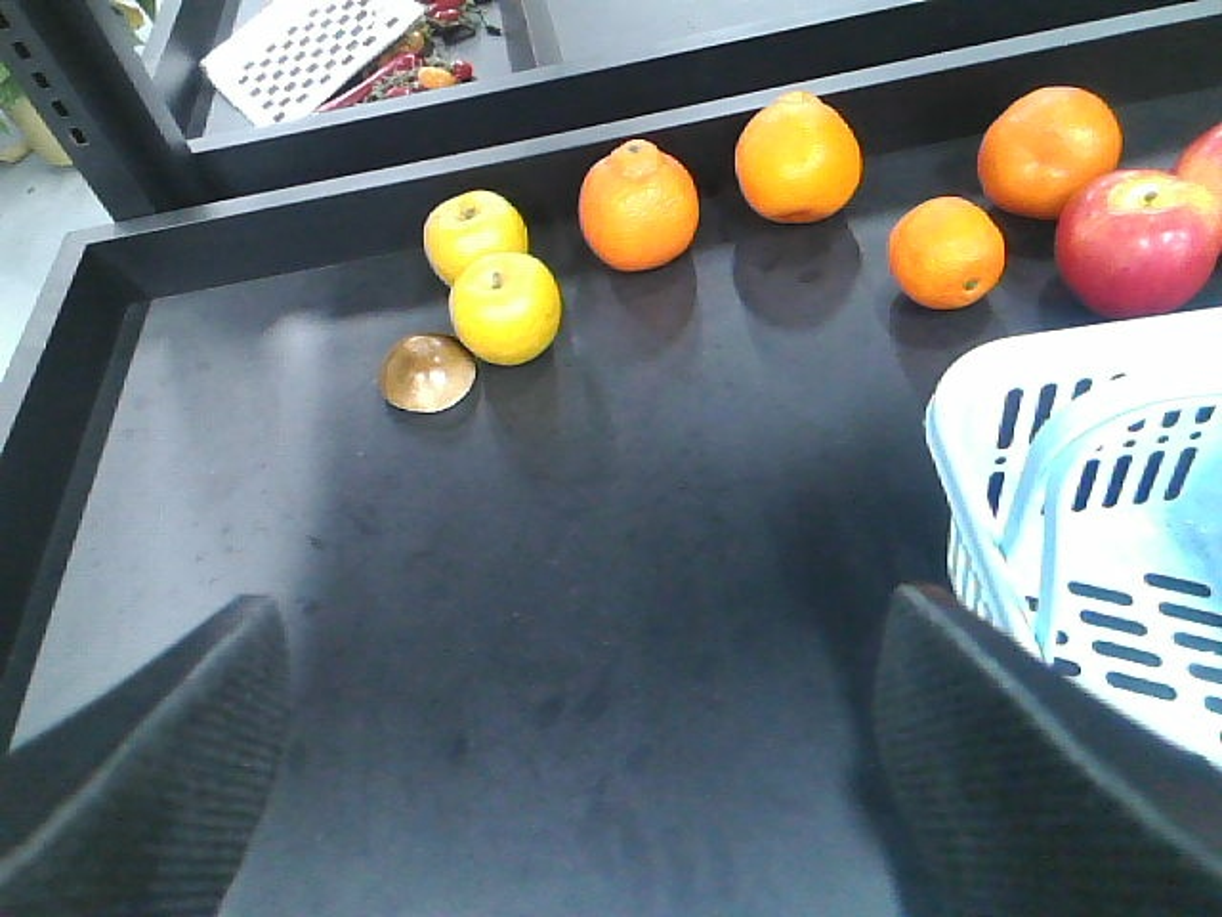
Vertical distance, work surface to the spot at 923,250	6 cm
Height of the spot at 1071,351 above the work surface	15 cm
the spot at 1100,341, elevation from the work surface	15 cm
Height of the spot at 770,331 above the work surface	0 cm
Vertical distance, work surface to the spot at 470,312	6 cm
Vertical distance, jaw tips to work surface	39 cm
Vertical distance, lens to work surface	50 cm
